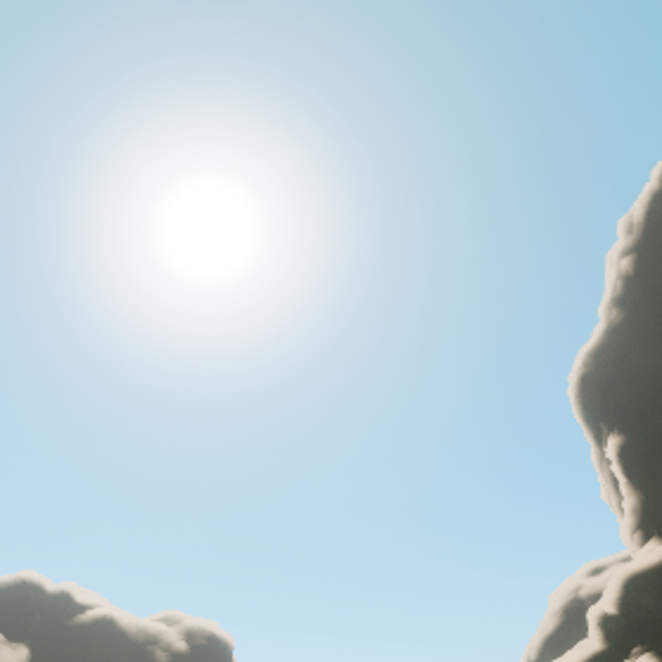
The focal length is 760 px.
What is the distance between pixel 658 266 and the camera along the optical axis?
3699 cm

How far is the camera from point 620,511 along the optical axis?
38.4 m

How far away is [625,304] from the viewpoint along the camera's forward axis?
125ft

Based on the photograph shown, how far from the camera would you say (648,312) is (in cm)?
3679

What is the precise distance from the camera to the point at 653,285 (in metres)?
37.0

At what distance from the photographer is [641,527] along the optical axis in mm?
33610
